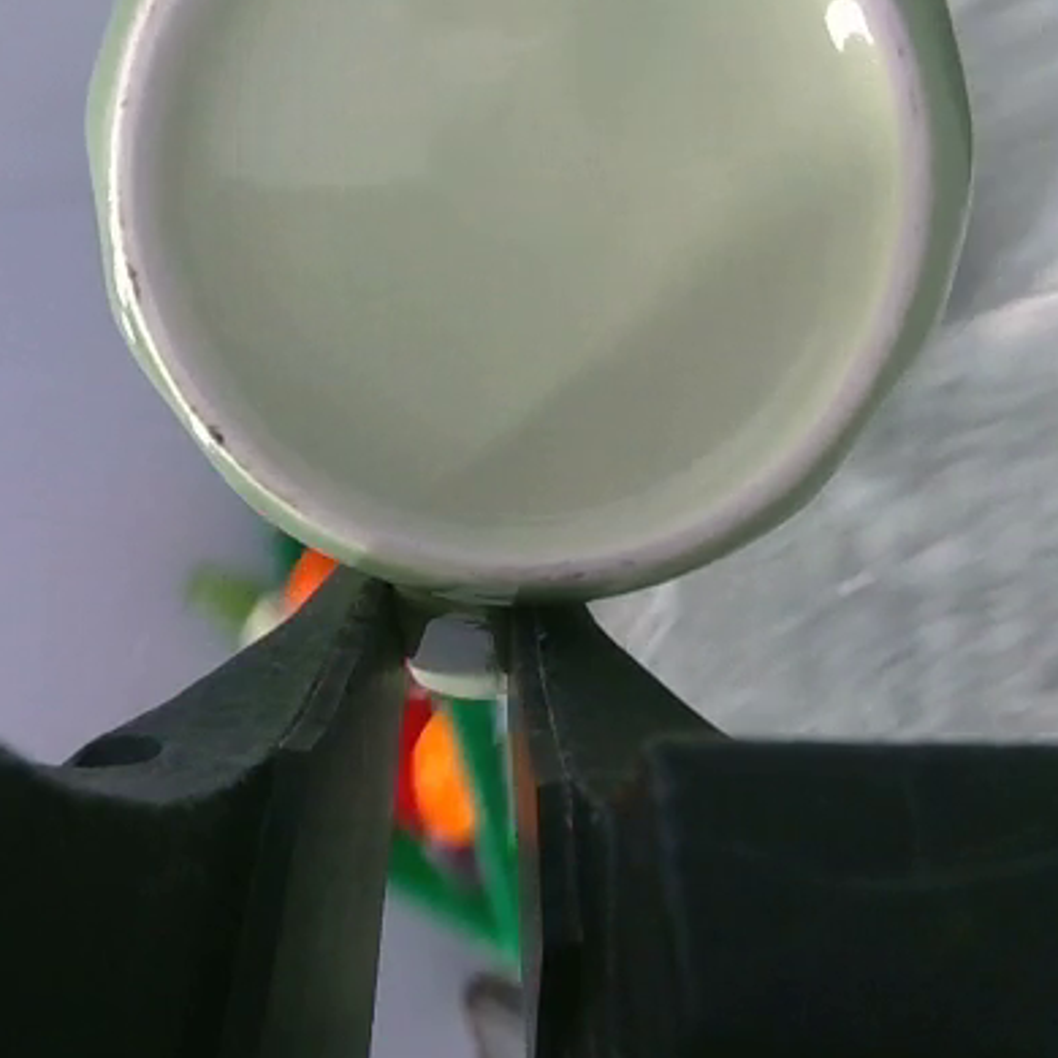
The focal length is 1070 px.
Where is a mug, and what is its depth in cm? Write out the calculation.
Position in the image: (533, 104)
Edge pixels: (96, 191), (967, 191)
Apparent span = 967 - 96 = 871 px
Real span ~ 7.9 cm
Depth = focal length * real span / apparent span = 1070 * 7.9 / 871 = 9.7 cm
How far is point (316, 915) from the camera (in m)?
0.068
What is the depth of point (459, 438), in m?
0.102
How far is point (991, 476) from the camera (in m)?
0.356
